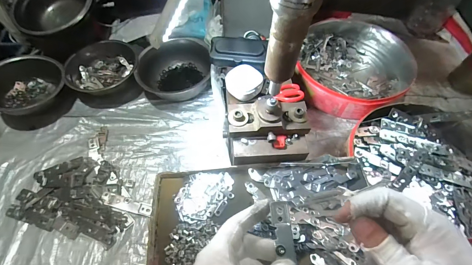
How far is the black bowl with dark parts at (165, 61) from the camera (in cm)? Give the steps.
Opposite edges: (133, 72), (210, 72)
True size ≈ 16.5 cm
Size in the image = 210 - 133 = 77 px
Focal length ≈ 250 px
Depth = focal length · true size / size in the image = 250 · 16.5 / 77 = 53.6 cm
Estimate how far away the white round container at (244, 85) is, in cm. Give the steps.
Opposite edges: (224, 80), (263, 80)
True size ≈ 6.3 cm
Size in the image = 263 - 224 = 39 px
Depth = focal length · true size / size in the image = 250 · 6.3 / 39 = 40.4 cm
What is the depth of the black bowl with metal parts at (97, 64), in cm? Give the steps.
Opposite edges: (64, 65), (137, 65)
True size ≈ 16.0 cm
Size in the image = 137 - 64 = 73 px
Depth = focal length · true size / size in the image = 250 · 16.0 / 73 = 54.8 cm
